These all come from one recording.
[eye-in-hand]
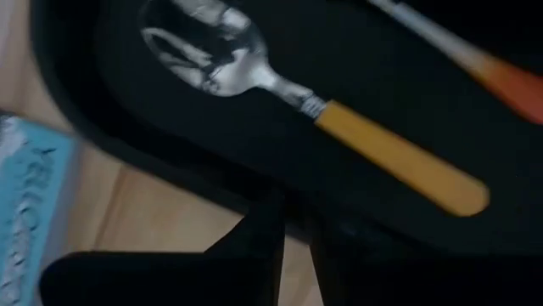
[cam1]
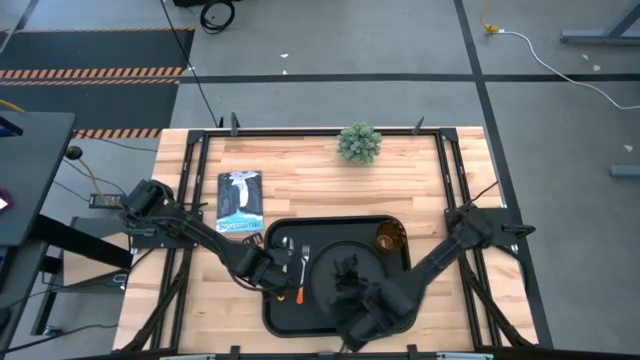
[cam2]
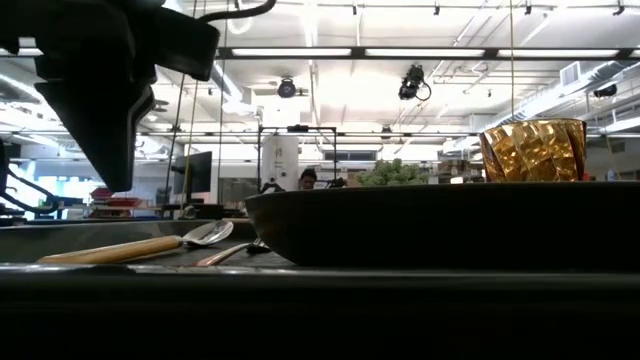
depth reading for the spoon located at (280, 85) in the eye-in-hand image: 14.8 cm
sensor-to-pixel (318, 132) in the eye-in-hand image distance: 15.2 cm
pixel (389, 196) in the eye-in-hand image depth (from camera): 15.4 cm
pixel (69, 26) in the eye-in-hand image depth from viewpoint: 14.7 cm
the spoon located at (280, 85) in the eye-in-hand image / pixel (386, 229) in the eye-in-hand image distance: 10.0 cm
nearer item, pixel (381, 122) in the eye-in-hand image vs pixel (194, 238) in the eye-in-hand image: Pixel (381, 122) in the eye-in-hand image
